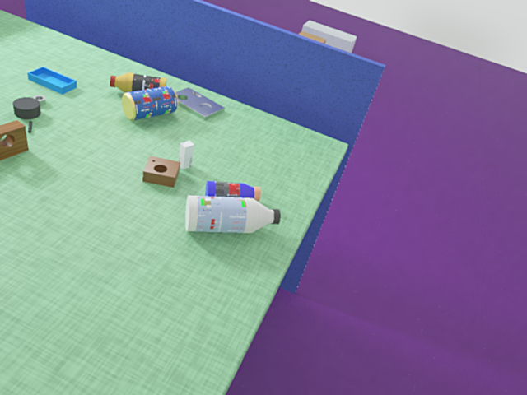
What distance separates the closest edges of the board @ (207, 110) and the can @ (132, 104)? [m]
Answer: 0.029 m
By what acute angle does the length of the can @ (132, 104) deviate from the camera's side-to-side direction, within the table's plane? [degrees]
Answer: 40 deg
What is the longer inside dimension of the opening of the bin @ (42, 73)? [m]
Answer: 0.102 m
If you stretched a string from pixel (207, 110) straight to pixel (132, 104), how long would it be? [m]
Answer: 0.204 m
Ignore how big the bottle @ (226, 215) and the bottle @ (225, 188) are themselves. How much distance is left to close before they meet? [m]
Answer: 0.028 m
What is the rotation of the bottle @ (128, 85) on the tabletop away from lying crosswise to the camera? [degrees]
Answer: 5 deg
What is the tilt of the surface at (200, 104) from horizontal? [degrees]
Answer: 5 deg
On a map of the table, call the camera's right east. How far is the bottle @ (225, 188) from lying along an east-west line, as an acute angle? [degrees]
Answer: 9 deg
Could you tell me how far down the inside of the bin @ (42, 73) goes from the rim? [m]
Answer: 0.017 m
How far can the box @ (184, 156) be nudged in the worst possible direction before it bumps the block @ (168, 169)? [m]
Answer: 0.011 m
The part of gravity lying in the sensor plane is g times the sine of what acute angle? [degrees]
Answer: 52 deg
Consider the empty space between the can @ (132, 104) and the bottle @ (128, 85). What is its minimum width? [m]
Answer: 0.007 m
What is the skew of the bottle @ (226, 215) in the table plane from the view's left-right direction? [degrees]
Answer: 10 deg
